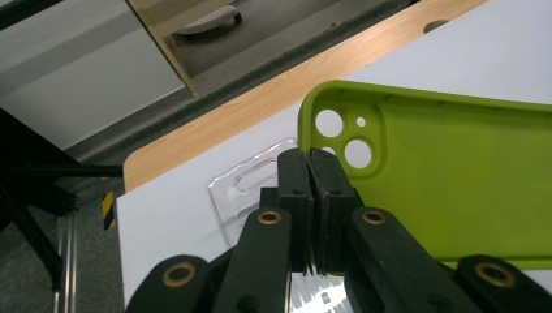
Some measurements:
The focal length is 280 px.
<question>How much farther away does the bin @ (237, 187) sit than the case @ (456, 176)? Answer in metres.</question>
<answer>0.239 meters</answer>
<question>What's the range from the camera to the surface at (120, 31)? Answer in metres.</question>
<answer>1.162 meters</answer>
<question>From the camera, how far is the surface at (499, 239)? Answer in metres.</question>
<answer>0.111 meters</answer>
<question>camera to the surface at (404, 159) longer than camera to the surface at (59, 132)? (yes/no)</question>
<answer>no</answer>
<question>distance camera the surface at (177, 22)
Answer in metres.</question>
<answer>1.262 meters</answer>
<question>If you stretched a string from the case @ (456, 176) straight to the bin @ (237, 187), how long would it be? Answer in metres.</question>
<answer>0.269 meters</answer>
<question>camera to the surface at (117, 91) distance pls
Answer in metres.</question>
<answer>1.332 meters</answer>
